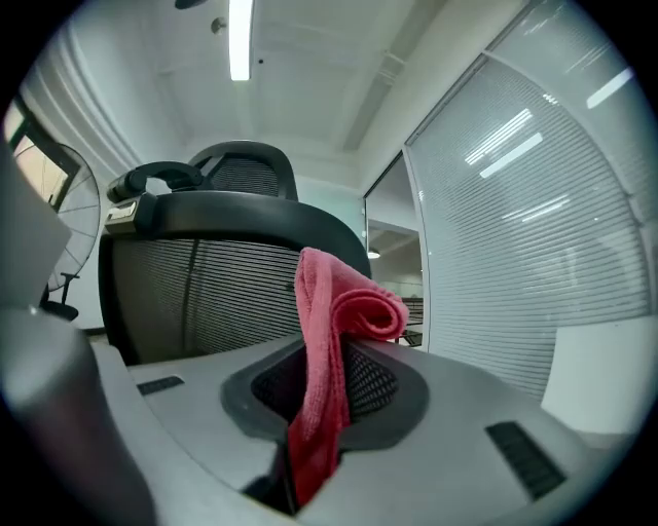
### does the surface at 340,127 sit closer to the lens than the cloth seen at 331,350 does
No.

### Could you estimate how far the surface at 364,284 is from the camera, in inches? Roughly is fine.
4

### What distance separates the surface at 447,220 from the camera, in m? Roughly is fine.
0.83

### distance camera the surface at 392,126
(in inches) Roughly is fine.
56

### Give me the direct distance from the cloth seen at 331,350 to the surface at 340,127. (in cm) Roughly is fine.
284

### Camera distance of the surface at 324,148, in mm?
2346

